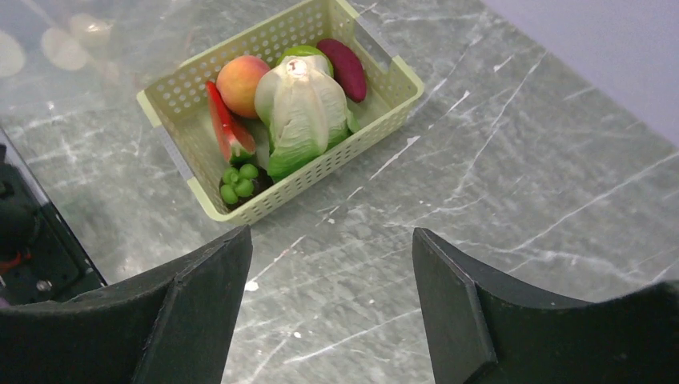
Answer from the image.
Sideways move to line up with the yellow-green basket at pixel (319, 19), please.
Left by 3.5 cm.
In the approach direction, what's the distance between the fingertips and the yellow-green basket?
43.2 cm.
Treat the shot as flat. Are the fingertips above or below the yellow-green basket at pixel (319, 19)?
Below.
